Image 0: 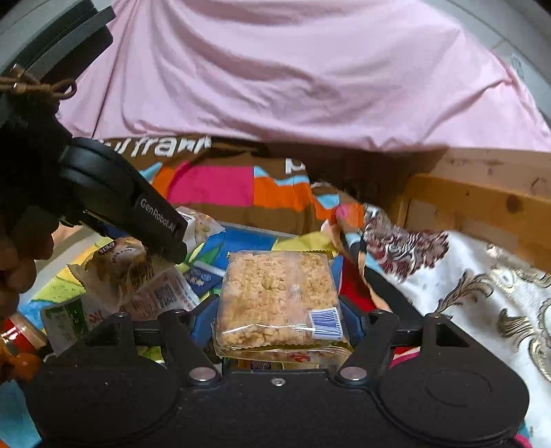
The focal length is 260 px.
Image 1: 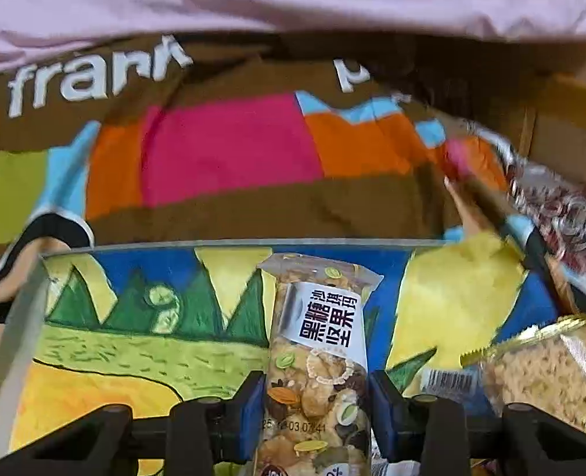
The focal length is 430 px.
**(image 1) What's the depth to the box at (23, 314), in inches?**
9.9 inches

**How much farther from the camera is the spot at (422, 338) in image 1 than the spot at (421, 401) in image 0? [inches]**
9.2 inches

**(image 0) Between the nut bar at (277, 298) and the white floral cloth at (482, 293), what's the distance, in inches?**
7.6 inches

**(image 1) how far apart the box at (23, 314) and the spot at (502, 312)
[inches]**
13.1 inches

